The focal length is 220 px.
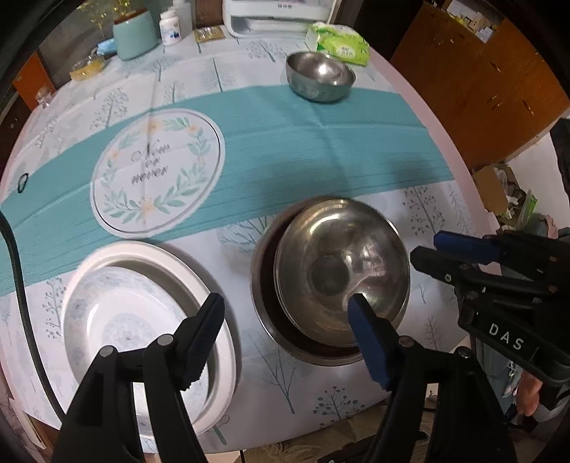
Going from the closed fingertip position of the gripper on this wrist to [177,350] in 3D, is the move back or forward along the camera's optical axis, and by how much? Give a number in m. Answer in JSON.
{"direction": "back", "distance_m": 0.061}

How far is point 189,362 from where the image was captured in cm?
6.7

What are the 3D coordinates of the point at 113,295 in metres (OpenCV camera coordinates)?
(-0.175, 0.056, 0.170)

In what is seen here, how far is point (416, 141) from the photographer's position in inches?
12.41

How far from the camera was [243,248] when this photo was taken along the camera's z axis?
0.22 meters

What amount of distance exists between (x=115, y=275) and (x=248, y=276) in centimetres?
13.6

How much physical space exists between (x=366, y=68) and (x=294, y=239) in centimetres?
48.9

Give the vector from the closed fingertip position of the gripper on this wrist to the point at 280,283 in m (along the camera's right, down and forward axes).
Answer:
(-0.002, -0.005, 0.022)

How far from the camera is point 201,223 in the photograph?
0.730 feet

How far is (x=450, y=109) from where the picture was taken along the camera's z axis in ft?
3.62

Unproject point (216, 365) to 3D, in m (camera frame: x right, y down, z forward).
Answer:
(-0.061, 0.114, 0.172)

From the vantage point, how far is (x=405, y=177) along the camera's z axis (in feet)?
0.93

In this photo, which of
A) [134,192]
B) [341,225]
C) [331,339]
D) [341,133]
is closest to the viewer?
[331,339]

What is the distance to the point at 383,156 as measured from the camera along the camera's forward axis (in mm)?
287

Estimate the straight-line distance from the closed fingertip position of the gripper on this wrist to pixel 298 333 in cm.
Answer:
5.2

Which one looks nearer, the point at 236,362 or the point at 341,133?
the point at 236,362

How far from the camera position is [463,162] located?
336mm

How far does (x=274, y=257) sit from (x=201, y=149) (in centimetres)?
17.6

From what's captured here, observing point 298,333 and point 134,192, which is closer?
point 298,333

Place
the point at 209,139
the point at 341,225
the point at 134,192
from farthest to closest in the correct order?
the point at 209,139, the point at 134,192, the point at 341,225

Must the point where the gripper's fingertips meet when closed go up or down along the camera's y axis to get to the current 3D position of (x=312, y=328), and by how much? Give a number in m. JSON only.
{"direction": "down", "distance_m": 0.029}

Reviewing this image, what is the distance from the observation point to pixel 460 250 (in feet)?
0.41

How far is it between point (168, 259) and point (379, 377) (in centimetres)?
19.6

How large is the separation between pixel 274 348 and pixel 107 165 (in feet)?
1.05

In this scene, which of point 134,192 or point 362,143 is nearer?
point 134,192

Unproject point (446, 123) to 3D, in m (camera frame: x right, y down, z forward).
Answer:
(1.312, -0.953, 1.203)

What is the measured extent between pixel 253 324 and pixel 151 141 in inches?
10.61
